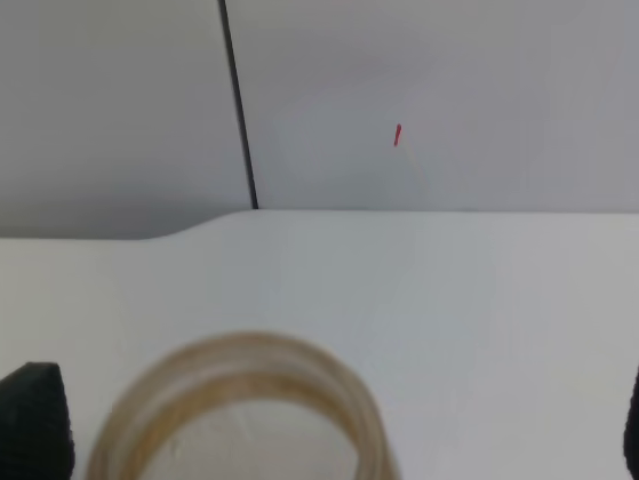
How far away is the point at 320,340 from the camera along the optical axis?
0.308 metres

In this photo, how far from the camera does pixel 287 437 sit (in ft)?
0.898

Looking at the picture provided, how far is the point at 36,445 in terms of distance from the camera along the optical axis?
0.352 feet

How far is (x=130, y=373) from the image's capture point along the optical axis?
29.9 cm

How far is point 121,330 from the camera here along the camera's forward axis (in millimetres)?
318

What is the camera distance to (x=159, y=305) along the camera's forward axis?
1.087 ft

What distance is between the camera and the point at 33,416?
0.106m
